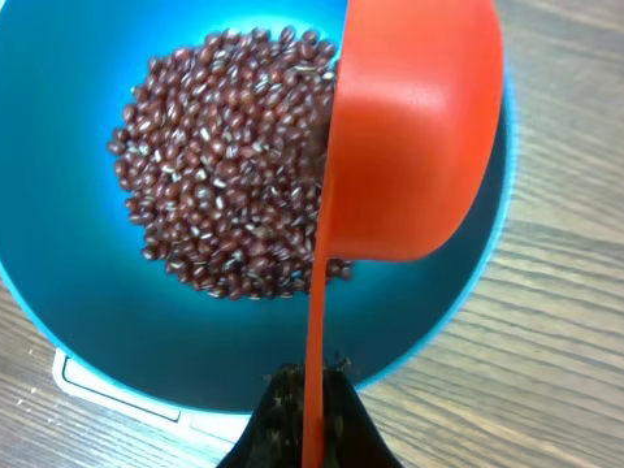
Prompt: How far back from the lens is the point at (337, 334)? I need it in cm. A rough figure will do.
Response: About 16 cm.

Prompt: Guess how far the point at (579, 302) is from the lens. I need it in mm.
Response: Around 221 mm.

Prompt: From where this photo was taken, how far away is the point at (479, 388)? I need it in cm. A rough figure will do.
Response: I'd say 23 cm.

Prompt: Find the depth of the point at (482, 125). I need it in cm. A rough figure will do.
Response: The point at (482, 125) sits about 9 cm away.

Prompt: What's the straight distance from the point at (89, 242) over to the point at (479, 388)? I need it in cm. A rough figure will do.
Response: My estimate is 20 cm.

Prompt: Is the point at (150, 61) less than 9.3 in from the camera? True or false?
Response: true

